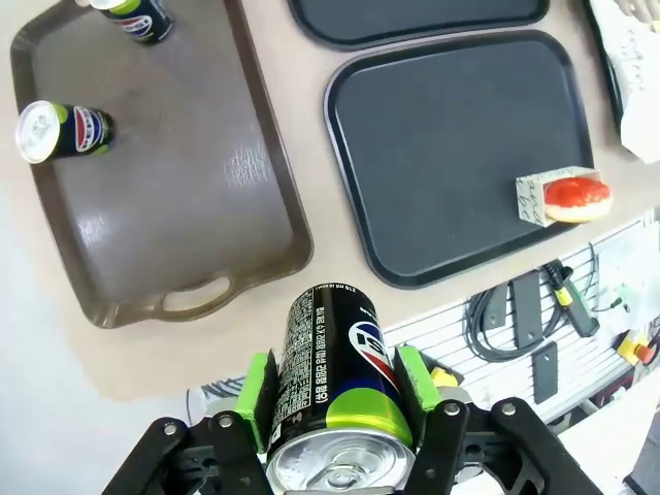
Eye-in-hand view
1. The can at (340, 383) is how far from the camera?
11.3 cm or so.
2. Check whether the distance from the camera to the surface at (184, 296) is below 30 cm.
No
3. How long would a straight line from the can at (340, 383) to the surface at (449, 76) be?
Straight line: 38.1 cm.
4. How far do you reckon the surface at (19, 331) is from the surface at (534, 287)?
I get 86.8 cm.
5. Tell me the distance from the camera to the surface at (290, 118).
I'd say 36.5 cm.
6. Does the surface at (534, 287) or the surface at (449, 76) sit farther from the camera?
It's the surface at (534, 287).
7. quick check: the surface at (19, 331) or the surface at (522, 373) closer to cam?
The closer one is the surface at (19, 331).
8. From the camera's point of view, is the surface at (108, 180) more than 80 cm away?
No
